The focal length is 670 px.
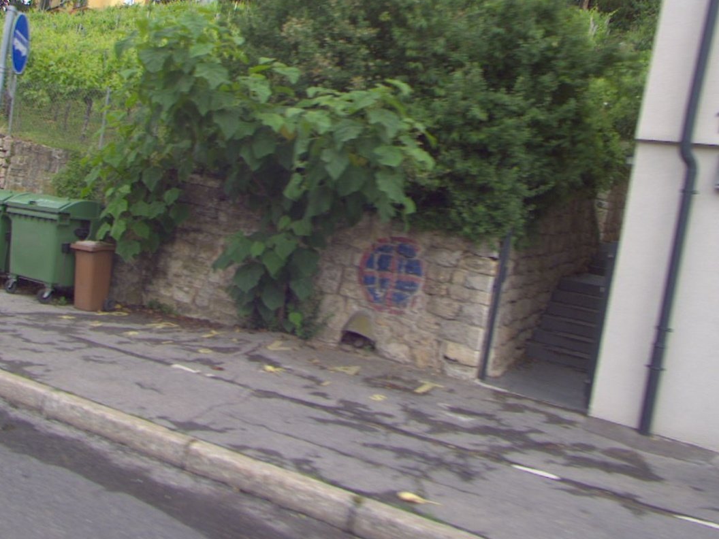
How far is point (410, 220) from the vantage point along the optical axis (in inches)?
277

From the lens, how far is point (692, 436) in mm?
6731

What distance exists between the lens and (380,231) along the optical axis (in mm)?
8217

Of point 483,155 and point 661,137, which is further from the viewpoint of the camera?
point 483,155

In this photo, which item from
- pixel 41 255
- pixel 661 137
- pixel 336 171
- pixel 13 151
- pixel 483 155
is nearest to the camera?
pixel 336 171

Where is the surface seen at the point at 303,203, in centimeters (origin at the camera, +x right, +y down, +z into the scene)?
(-64, -71, 754)

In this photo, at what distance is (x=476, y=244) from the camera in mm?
7761

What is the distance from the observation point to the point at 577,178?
783 centimetres

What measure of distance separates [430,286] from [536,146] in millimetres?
1879

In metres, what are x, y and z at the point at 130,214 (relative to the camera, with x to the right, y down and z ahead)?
(-3.15, -0.72, 8.87)

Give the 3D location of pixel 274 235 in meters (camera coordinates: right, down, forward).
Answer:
(-1.11, -0.42, 8.68)

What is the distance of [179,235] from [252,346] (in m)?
2.48

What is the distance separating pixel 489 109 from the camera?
708 centimetres

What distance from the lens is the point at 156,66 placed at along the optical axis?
6.45 meters

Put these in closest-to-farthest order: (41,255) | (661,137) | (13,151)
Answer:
(661,137)
(41,255)
(13,151)

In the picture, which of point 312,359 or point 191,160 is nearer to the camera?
point 312,359

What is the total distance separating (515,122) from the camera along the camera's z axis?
25.3ft

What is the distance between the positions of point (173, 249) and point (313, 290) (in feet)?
7.89

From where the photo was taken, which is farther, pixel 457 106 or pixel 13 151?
pixel 13 151

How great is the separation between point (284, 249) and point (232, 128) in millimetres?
1481

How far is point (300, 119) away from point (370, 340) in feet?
8.82

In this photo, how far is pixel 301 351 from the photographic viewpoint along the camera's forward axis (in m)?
8.07

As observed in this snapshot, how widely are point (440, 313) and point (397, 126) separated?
2141mm
